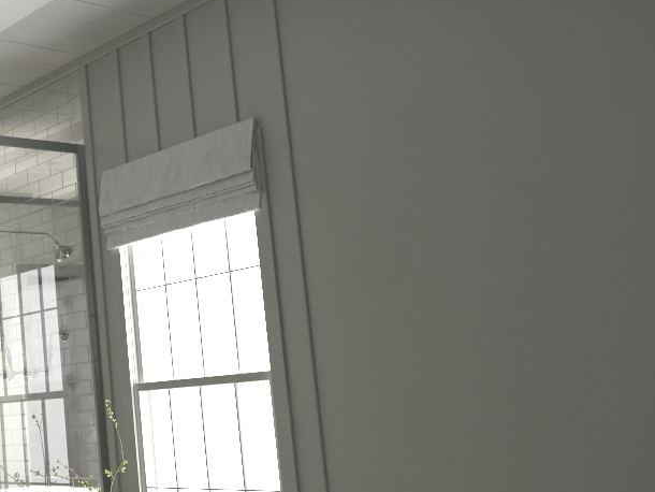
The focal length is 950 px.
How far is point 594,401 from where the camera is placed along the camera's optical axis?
111 inches

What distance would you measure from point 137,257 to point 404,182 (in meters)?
1.58

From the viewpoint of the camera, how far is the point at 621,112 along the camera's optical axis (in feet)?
9.15

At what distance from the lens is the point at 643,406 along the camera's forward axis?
273 centimetres

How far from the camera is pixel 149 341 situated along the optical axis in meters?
4.27

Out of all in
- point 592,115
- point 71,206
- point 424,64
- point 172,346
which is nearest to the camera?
point 592,115

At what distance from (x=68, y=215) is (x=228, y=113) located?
1.11m

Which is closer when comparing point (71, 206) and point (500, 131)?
point (500, 131)

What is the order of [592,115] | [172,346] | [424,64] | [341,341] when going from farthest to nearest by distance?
[172,346] > [341,341] > [424,64] > [592,115]

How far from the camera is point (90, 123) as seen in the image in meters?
4.53

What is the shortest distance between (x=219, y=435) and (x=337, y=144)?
1.32m

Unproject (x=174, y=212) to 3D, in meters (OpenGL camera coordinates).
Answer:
(-0.66, 0.15, -4.04)

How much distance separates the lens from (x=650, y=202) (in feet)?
8.96

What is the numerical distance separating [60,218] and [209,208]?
955 mm

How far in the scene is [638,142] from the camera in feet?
9.04

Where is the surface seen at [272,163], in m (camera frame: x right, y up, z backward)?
(-0.22, 0.32, -3.71)

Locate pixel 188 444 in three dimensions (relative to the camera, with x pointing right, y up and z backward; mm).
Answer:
(-597, -848, -4037)

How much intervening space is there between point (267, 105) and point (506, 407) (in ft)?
4.93

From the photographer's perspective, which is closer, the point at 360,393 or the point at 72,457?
the point at 360,393

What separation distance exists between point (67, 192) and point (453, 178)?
2.14 meters

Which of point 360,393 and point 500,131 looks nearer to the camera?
point 500,131

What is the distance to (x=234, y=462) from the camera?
385cm

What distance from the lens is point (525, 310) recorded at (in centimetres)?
298
